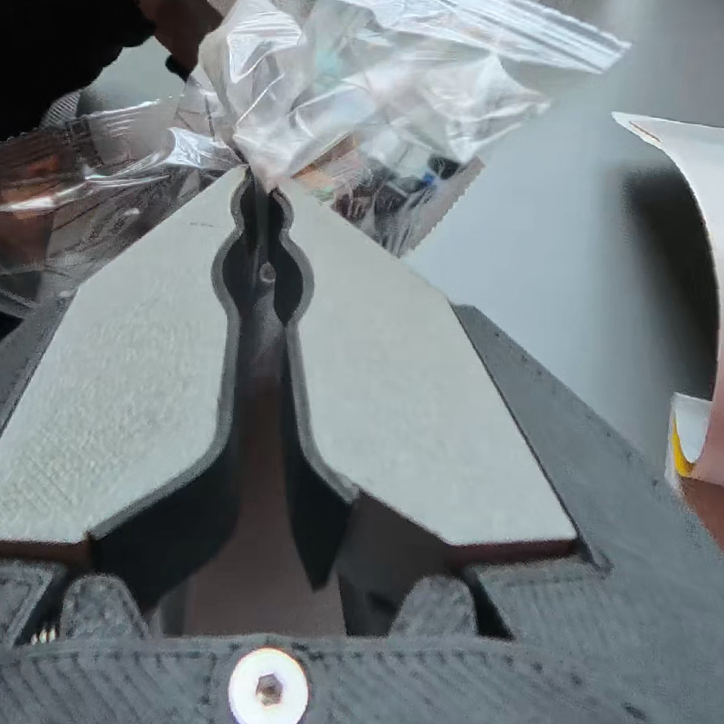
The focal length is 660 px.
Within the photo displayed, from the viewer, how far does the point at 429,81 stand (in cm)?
13.9

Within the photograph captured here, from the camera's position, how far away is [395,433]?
80 millimetres

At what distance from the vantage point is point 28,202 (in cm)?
14.0

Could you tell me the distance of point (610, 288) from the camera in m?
0.294

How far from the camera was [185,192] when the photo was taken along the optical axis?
14.2 cm

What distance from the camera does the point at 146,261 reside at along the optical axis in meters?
0.099

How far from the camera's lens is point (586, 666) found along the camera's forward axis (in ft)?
0.211

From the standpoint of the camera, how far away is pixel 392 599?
0.079m

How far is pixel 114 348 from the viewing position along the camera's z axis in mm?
84
